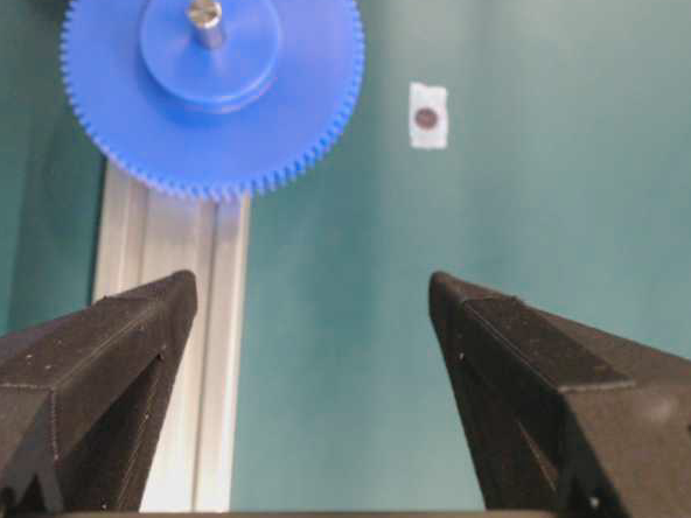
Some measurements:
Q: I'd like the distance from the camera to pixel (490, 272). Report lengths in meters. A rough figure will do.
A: In this image, the depth of pixel (490, 272) is roughly 0.35 m.
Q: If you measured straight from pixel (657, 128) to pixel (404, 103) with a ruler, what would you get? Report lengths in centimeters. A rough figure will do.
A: From pixel (657, 128) to pixel (404, 103) it is 13 cm.
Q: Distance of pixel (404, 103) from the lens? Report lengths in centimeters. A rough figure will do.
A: The camera is separated from pixel (404, 103) by 36 cm.
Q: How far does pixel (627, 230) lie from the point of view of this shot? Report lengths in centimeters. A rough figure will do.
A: The distance between the lens and pixel (627, 230) is 36 cm.
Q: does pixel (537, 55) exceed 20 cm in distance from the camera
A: Yes
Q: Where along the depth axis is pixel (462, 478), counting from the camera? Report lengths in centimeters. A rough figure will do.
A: The estimated depth of pixel (462, 478) from the camera is 33 cm.
